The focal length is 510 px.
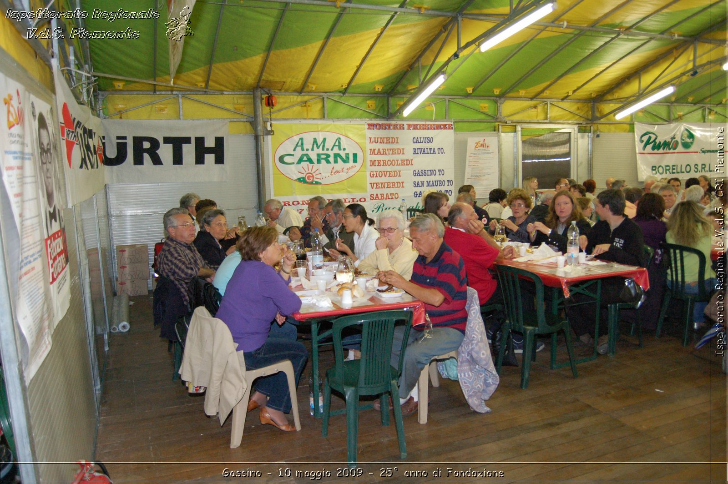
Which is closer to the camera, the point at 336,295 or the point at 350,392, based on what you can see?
the point at 350,392

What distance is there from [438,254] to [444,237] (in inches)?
29.8

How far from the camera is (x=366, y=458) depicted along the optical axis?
130 inches

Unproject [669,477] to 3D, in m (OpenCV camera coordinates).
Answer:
(1.81, 1.40, 2.99)

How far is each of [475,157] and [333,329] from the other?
871 cm

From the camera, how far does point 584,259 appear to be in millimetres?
4895

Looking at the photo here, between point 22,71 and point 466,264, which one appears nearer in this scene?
point 22,71

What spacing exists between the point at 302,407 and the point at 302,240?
2801mm

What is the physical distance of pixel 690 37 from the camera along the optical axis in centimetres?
992

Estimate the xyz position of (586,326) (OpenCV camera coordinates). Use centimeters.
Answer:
(233, 88, 530)

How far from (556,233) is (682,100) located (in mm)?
9912

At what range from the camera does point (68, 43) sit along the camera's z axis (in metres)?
4.55

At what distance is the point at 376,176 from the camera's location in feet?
33.4

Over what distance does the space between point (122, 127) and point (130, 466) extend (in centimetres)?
646

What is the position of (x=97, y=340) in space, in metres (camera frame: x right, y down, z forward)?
(-2.50, 0.92, 4.74)

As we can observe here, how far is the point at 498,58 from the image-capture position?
9570mm

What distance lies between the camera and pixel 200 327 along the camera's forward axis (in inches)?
134

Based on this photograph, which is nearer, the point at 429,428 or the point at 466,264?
the point at 429,428

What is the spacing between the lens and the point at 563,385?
4293 mm

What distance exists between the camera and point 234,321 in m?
3.46

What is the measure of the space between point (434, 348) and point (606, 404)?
4.90 ft

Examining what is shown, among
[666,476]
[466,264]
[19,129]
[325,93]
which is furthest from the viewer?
[325,93]

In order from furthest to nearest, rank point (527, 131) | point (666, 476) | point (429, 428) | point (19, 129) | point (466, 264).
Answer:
1. point (527, 131)
2. point (466, 264)
3. point (429, 428)
4. point (666, 476)
5. point (19, 129)
